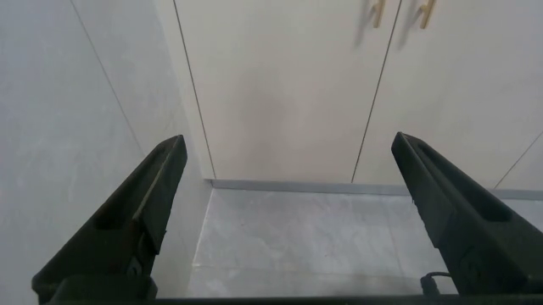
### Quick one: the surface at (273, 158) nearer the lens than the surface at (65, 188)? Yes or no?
no

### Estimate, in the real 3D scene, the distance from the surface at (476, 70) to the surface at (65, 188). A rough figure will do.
689 millimetres

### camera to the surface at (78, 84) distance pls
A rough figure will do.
313 millimetres

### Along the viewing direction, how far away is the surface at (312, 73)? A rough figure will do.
543 millimetres

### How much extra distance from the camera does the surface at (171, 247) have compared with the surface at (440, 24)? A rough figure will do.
134 millimetres

